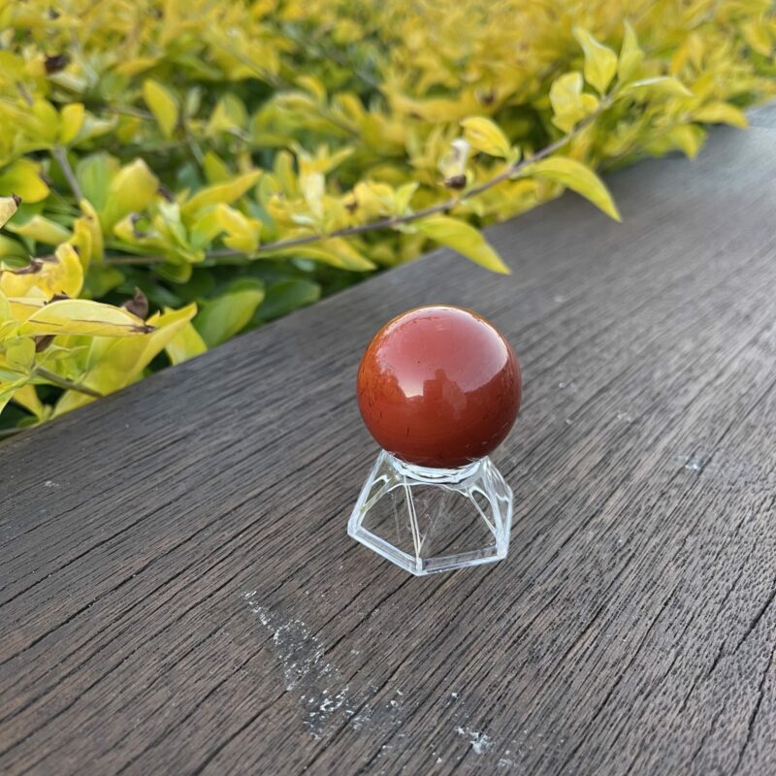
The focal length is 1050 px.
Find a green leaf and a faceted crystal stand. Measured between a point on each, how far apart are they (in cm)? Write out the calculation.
Green leaf: pixel (329, 254), depth ~ 35.3 cm
Faceted crystal stand: pixel (433, 514), depth ~ 28.2 cm
Difference across the image ~ 8.5 cm
Depth difference = 35.3 - 28.2 = 7.1 cm
Distance = sqrt(difference across the image**2 + depth difference**2) = sqrt(8.5**2 + 7.1**2) = 11.1 cm
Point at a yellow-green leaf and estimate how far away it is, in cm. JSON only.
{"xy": [125, 357], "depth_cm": 31.0}
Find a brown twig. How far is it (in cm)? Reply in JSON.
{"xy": [388, 219], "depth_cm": 35.9}
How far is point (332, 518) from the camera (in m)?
0.281
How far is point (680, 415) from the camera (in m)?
0.318
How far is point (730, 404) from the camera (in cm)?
32.2
